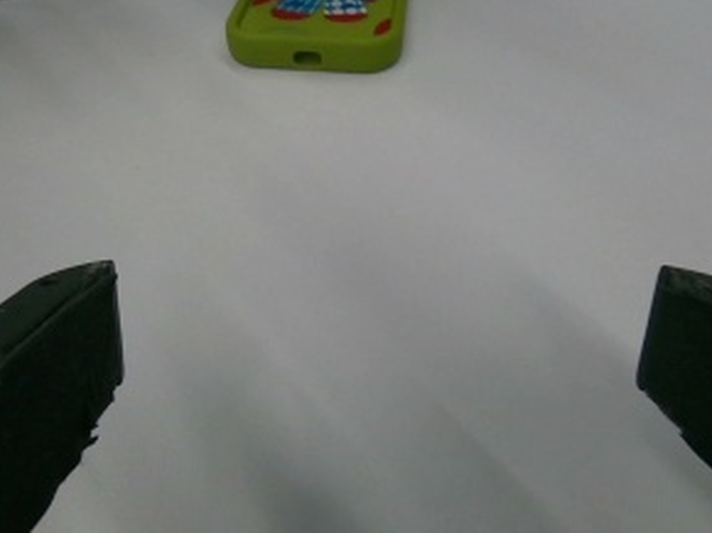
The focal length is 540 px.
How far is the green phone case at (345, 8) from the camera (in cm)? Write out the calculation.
Actual span ~ 7.5 cm
Edges: (234, 8), (406, 8)
Span in pixels = 406 - 234 = 172 px
Distance from the camera = focal length * actual span / span in pixels = 540 * 7.5 / 172 = 23.5 cm
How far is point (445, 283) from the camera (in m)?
0.156
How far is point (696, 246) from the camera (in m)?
0.159
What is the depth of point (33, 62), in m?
0.241
